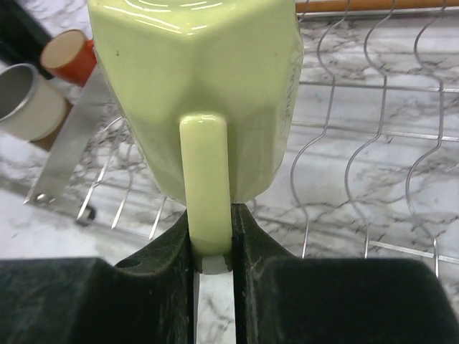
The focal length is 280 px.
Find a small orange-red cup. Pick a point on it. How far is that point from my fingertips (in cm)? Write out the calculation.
Where the fingertips would meet: pixel (217, 207), depth ≈ 14.9 cm
Small orange-red cup: pixel (67, 56), depth ≈ 33.6 cm
Ahead = object depth - fingertip depth = 33.6 - 14.9 = 18.7 cm
Right of the fingertips ≈ -19.0 cm
Down from the fingertips ≈ -15.8 cm
Total distance = √(ahead² + right² + down²) = √(18.7² + (-19.0)² + (-15.8)²) = 31.0 cm
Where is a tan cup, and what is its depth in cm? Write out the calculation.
Position in the image: (34, 109)
Edge pixels: (13, 135), (42, 76)
Span in pixels = √((42 - 13)² + (135 - 76)²) = 66 px
Physical span ≈ 6.9 cm
Distance from the camera = focal length · physical span / span in pixels = 280 · 6.9 / 66 = 29.3 cm
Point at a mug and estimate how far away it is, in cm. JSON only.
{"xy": [201, 73], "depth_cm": 8.0}
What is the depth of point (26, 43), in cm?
36.3
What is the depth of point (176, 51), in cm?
7.6
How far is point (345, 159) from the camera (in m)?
0.253
